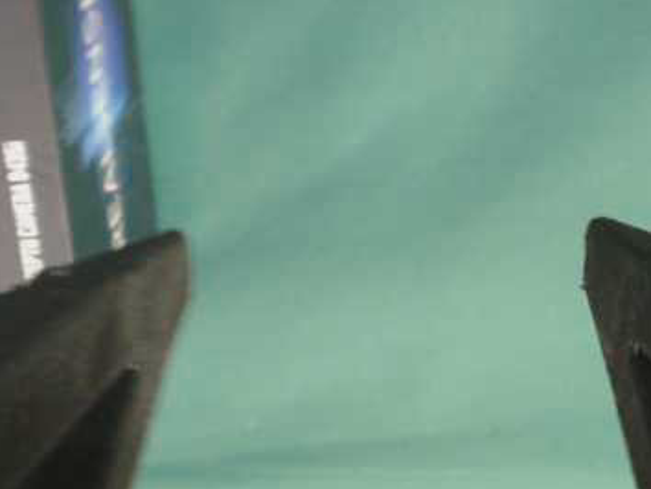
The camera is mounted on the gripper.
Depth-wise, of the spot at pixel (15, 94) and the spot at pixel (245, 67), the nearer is the spot at pixel (15, 94).
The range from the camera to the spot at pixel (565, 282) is forty centimetres.
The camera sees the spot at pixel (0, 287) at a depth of thirty-one centimetres.
